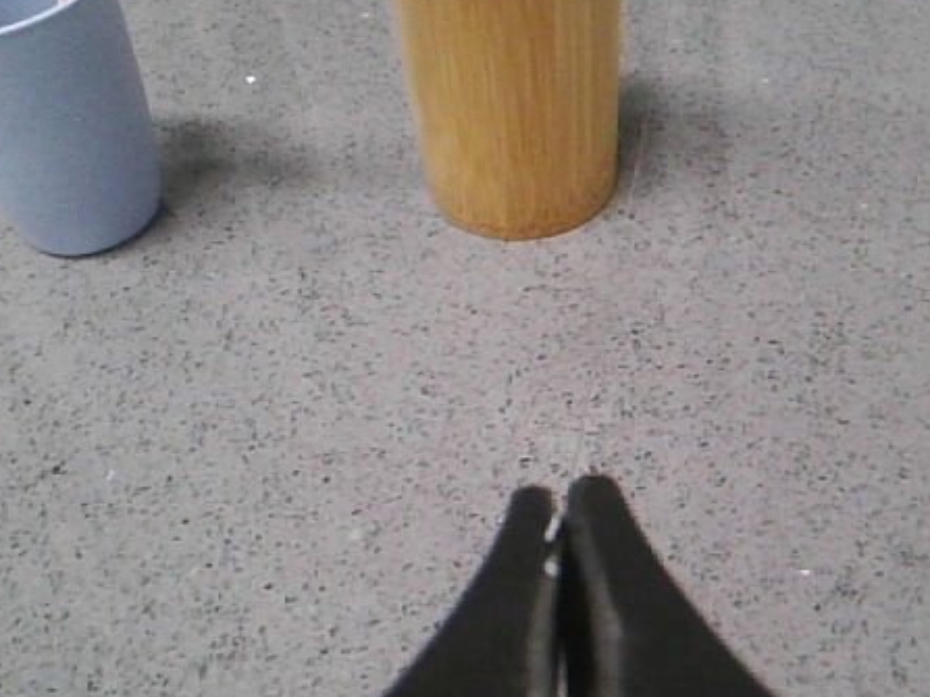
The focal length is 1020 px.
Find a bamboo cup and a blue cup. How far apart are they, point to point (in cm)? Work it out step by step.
Bamboo cup: at (496, 23), depth ≈ 32.6 cm
Blue cup: at (23, 84), depth ≈ 33.2 cm
Offset across the image ≈ 15.3 cm
Depth offset = 33.2 - 32.6 = 0.6 cm
Distance = sqrt(offset across the image^2 + depth offset^2) = sqrt(15.3^2 + 0.6^2) = 15.3 cm
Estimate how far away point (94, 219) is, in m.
0.383
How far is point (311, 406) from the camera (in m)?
0.341
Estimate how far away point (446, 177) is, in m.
0.379
